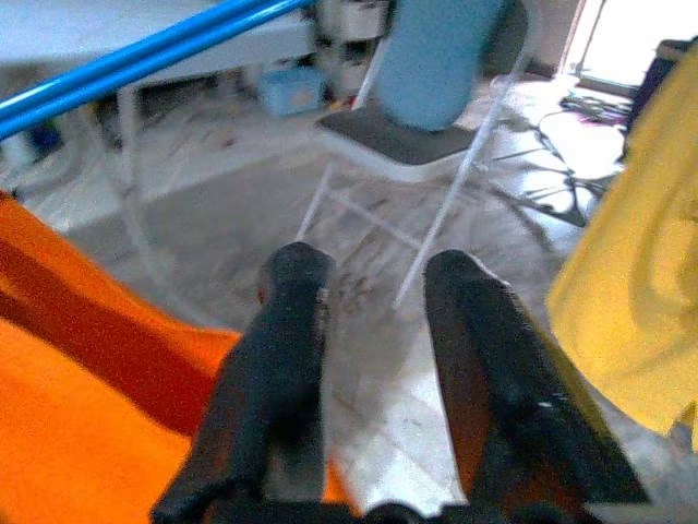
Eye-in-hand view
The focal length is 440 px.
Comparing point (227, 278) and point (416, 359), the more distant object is point (227, 278).
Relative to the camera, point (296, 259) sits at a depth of 9.2cm.
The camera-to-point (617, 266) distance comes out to 82.9cm.
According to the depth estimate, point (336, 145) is 105.9cm from the camera.
